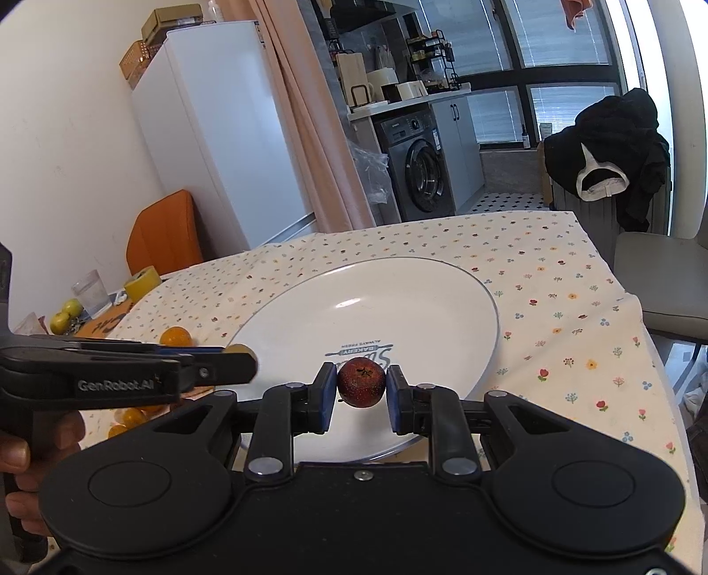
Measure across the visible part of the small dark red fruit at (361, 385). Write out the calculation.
Actual span ≈ 2.1 cm
Edge pixels: (361, 357), (361, 408)
Span in the image = 408 − 357 = 51 px
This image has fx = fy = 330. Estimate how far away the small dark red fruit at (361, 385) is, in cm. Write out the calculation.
Depth = focal length × actual span / span in the image = 330 × 2.1 / 51 = 13.6 cm
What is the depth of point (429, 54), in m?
2.094
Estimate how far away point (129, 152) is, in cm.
107.4
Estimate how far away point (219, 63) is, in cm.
83.9
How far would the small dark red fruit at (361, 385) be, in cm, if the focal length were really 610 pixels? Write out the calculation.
Depth = focal length × actual span / span in the image = 610 × 2.1 / 51 = 25.1 cm
